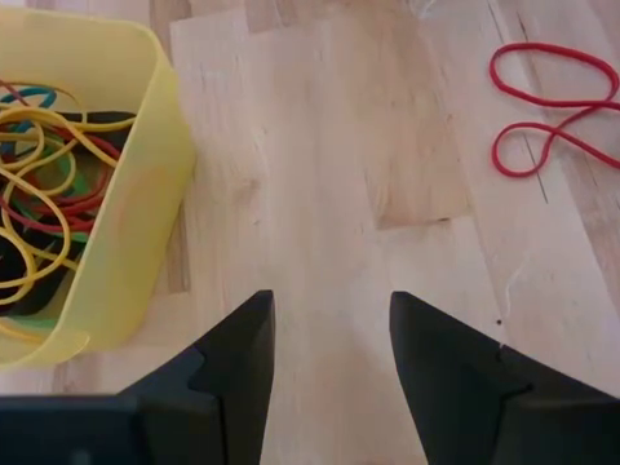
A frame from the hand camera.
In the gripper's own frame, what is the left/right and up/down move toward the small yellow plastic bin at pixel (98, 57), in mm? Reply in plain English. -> The alignment correction needed for the small yellow plastic bin at pixel (98, 57) in the end effector's frame is 91 mm to the left and 66 mm up.
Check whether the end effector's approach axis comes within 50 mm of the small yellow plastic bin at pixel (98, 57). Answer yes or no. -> no
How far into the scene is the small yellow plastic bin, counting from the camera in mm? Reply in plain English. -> The small yellow plastic bin sits 170 mm from the camera.
